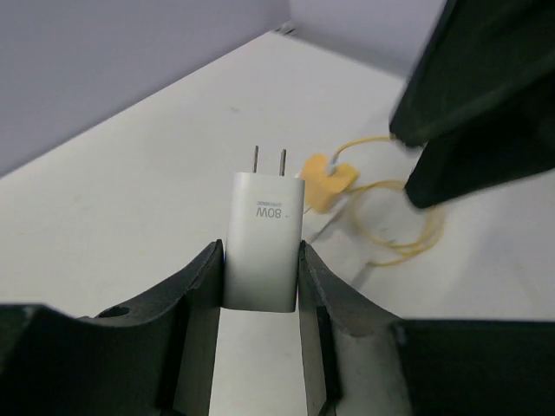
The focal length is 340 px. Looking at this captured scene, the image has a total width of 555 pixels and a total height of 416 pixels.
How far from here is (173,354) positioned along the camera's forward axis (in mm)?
72

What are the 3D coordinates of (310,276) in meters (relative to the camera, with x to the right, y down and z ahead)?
(0.011, 0.020, 0.104)

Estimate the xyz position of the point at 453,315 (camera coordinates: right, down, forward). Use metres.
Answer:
(0.174, 0.104, 0.332)

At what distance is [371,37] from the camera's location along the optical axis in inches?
26.03

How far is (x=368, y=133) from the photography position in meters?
0.511

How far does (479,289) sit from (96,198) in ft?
1.642

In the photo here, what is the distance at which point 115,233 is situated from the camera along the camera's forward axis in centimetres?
44.2

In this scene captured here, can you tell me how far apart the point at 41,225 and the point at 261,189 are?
0.462 metres

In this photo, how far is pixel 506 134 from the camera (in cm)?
15.6

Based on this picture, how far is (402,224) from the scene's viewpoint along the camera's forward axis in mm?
404

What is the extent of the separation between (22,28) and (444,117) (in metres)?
0.580

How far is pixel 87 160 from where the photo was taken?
0.543m

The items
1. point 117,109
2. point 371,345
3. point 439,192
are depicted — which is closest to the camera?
point 371,345

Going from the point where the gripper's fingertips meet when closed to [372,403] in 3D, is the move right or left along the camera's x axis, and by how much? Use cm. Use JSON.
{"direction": "right", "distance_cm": 1.9}

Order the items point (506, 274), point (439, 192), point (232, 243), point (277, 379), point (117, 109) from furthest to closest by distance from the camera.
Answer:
1. point (117, 109)
2. point (506, 274)
3. point (277, 379)
4. point (439, 192)
5. point (232, 243)

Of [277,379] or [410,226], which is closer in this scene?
[277,379]

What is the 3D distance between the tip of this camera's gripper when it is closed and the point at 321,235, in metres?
0.212

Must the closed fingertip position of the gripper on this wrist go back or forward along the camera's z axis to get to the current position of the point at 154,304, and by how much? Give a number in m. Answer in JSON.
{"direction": "back", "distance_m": 0.069}

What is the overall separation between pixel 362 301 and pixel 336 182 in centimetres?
23.2

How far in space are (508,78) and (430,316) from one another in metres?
0.294

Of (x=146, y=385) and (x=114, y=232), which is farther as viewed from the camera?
(x=114, y=232)

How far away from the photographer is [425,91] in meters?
0.104

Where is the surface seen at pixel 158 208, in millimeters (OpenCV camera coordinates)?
(-161, -3, 461)

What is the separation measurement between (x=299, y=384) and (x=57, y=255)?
1.119 ft

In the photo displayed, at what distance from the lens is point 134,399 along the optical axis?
6.0cm

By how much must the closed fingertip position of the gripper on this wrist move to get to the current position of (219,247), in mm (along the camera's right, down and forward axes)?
(-17, -3, -13)
